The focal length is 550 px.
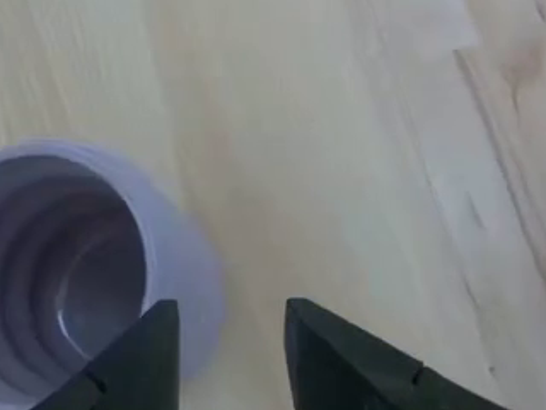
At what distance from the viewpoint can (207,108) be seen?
0.875 feet

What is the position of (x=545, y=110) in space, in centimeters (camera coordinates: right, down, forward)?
(18.4, -6.5, 41.8)

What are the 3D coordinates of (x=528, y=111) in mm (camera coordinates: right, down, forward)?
(173, -64, 418)

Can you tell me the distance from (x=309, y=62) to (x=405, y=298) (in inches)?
4.57

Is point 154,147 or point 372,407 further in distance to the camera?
point 154,147

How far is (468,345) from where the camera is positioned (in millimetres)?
380

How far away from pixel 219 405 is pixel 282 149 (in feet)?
0.386

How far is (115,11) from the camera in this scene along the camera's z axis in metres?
0.281

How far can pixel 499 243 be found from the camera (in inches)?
15.60

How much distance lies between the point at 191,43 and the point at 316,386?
22.1 centimetres

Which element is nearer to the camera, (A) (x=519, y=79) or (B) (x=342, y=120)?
(B) (x=342, y=120)

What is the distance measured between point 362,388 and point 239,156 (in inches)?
7.74

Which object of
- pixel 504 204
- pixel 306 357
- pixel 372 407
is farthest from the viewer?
pixel 504 204

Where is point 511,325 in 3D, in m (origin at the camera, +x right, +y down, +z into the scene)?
(0.151, 0.078, 0.383)

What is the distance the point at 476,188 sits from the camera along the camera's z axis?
0.406m

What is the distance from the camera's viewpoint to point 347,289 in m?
0.245

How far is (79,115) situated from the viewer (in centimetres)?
26.8

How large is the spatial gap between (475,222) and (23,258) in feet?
1.014

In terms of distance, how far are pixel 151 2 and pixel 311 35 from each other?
84 millimetres

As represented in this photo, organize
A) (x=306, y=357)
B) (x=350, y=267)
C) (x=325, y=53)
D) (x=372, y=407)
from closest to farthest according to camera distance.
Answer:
(x=372, y=407) → (x=306, y=357) → (x=350, y=267) → (x=325, y=53)

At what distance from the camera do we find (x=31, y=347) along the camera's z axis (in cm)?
18.6

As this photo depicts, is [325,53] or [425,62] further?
[425,62]

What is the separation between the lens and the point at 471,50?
431 millimetres
